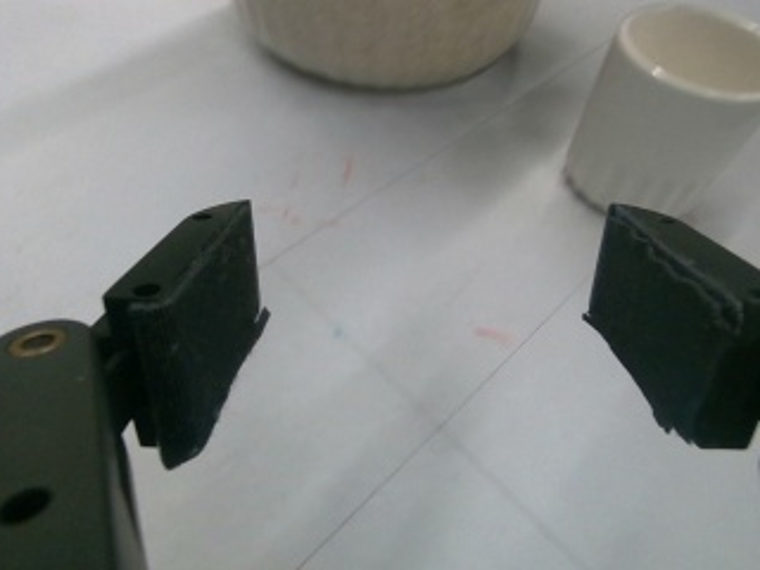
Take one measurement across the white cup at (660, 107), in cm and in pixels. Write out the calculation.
True span ≈ 5.8 cm
Edge pixels: (598, 82), (745, 143)
Span in pixels = √((745 − 598)² + (143 − 82)²) = 159 px
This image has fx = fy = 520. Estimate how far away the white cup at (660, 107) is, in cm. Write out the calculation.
Distance = focal length × true span ÷ span in pixels = 520 × 5.8 ÷ 159 = 19.0 cm
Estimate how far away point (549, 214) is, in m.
0.231
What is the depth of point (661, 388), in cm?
9.1
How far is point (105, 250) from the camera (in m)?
0.203
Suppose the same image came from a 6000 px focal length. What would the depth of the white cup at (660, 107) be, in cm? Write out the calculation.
Distance = focal length × true span ÷ span in pixels = 6000 × 5.8 ÷ 159 = 218.9 cm
